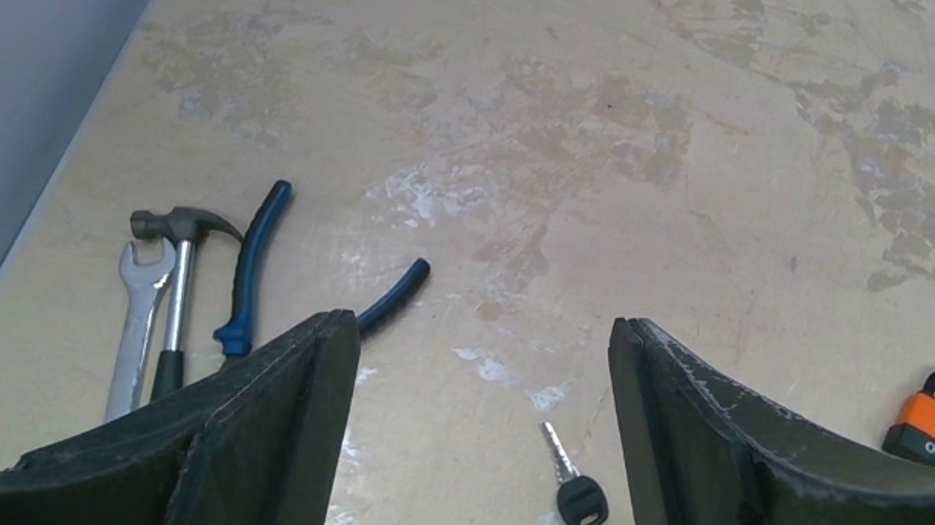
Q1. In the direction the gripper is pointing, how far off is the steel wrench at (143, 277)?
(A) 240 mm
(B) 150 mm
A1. (B) 150 mm

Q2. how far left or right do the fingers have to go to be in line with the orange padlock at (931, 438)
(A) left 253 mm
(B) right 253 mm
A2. (B) right 253 mm

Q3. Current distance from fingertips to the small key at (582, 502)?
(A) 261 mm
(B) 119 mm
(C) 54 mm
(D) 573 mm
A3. (A) 261 mm

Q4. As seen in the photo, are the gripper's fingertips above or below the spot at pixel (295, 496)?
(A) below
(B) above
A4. (B) above

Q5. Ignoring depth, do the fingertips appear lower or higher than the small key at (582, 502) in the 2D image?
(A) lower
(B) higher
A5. (B) higher

